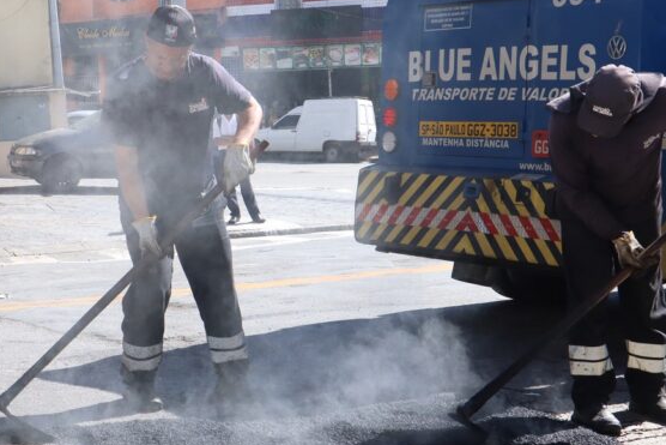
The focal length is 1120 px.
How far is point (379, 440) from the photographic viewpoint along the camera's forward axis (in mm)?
4675

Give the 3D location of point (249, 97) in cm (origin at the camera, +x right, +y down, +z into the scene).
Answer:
(-39, -58, 517)

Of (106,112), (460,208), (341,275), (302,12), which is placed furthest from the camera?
(302,12)

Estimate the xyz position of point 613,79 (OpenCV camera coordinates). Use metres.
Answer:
(1.14, -0.58, 4.63)

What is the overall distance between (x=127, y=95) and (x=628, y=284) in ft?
7.73

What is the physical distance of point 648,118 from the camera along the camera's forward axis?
15.9 ft

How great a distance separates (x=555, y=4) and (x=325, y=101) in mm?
23587

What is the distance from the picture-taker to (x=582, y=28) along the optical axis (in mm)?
6086

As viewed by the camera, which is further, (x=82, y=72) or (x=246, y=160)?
(x=82, y=72)

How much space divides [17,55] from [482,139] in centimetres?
1920

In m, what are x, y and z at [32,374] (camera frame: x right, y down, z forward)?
(-1.32, 0.67, 4.87)

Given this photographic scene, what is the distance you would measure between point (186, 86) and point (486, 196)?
2.13 meters

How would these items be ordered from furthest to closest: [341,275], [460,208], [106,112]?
[341,275], [460,208], [106,112]

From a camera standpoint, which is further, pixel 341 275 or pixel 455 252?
pixel 341 275

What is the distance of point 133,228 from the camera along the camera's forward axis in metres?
4.96

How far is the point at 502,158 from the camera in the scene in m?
6.58

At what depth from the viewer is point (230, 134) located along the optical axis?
41.1ft

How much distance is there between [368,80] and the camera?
28.1m

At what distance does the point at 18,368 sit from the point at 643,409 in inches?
123

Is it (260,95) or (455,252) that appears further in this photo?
(260,95)

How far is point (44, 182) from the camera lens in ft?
61.5

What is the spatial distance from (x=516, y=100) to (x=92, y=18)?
1933 cm

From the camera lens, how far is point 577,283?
16.4ft
